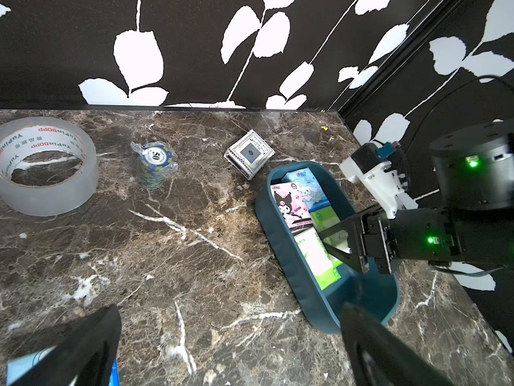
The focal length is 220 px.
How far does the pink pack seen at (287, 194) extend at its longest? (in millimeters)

72 mm.

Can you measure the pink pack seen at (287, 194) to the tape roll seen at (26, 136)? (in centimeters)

33.7 cm.

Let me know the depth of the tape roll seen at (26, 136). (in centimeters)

25.2 cm.

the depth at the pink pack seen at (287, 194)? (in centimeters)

34.2 cm.

